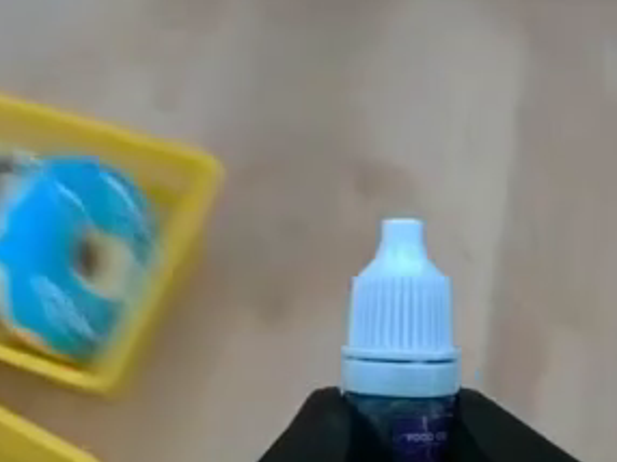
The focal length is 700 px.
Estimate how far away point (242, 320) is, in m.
0.324
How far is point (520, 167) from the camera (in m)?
0.371
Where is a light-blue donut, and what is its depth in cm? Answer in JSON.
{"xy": [72, 210], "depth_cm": 26.7}
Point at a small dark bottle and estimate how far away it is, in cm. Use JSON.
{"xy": [398, 352], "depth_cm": 9.7}
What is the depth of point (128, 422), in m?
0.300
